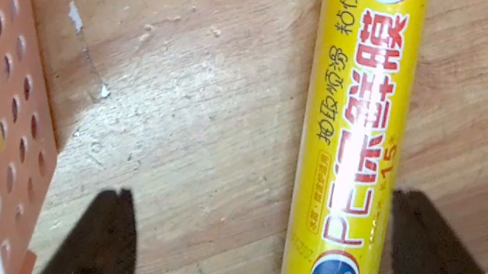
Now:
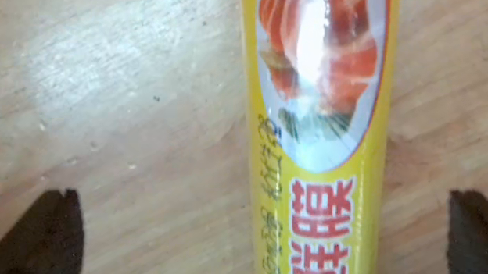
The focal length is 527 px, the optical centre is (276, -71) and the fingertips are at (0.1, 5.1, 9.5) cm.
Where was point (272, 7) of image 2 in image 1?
out of view
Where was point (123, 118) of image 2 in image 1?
out of view
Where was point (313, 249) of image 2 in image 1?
[369, 78]
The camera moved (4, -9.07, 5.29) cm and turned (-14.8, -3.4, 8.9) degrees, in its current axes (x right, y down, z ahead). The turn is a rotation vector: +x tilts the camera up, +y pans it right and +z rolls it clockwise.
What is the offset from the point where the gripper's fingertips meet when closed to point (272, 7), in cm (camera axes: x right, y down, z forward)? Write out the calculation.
In image 1: out of view, so can't triangulate
Depth by eye ≈ 12.2 cm
Right of the camera = (x - centre x) × depth / focal length = (272 - 276) × 12.2 / 527 = -0.1 cm
Down from the camera = (y - centre y) × depth / focal length = (7 - (-71)) × 12.2 / 527 = 1.8 cm
Offset = (right, down, depth) - fingertips = (-0.1, 1.8, 12.2) - (0.1, 5.1, 9.5) = (-0.2, -3.3, 2.7) cm
Is that point where the fingertips would close? no
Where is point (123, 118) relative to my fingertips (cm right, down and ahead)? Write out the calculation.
In image 1: out of view, so can't triangulate
Depth by eye ≈ 17.2 cm
Right of the camera ≈ -5.0 cm
Down from the camera ≈ 5.8 cm
Offset = (right, down, depth) - fingertips = (-5.0, 5.8, 17.2) - (0.1, 5.1, 9.5) = (-5.1, 0.7, 7.7) cm
Is that point where the fingertips would close? no
